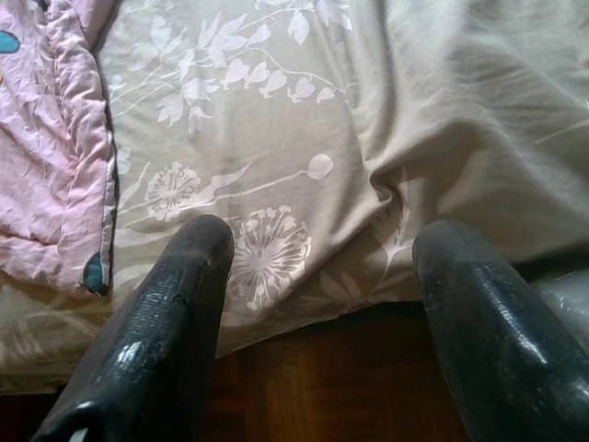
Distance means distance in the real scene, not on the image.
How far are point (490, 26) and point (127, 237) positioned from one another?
0.350 m

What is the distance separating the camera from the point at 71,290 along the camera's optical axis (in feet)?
1.133

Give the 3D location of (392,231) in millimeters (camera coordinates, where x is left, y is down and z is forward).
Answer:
(-73, 8, 273)

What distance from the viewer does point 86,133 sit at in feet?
1.231

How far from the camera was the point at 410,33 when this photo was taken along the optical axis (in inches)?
11.27

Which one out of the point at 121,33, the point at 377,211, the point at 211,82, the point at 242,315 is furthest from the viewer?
the point at 121,33

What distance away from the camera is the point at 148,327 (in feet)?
0.190

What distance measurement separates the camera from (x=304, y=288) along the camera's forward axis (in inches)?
11.94

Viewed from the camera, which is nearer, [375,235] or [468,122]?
[468,122]

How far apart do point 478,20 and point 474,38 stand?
0.93 inches

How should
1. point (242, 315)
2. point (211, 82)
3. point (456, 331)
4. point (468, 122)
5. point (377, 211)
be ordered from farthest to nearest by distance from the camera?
1. point (211, 82)
2. point (242, 315)
3. point (377, 211)
4. point (468, 122)
5. point (456, 331)

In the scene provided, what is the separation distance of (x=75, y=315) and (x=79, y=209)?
107 millimetres

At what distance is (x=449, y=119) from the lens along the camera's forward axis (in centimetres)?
24.5

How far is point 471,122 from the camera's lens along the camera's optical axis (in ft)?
0.779

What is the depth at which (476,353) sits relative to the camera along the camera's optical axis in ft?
0.222

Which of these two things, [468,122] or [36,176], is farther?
[36,176]

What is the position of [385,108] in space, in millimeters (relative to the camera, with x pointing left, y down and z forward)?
(-69, -85, 278)

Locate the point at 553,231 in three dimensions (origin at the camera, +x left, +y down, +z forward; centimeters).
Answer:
(-17.8, 0.7, 25.0)

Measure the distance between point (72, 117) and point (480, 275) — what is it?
16.77 inches

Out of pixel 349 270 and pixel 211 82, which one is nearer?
pixel 349 270

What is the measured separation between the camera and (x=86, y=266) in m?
0.341

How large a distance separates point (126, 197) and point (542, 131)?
1.155ft

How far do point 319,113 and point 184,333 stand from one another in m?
0.268
